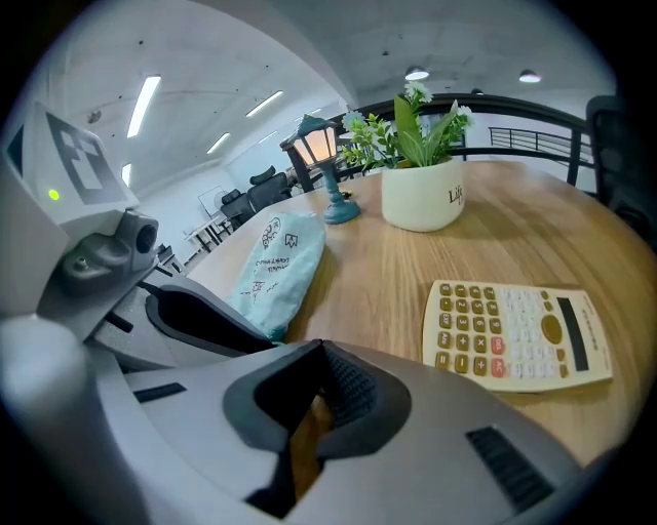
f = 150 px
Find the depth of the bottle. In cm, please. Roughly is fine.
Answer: No bottle in this image
Where in the image do you see the pouch, and how far from the camera (in cm)?
Answer: 274,260, 18 cm
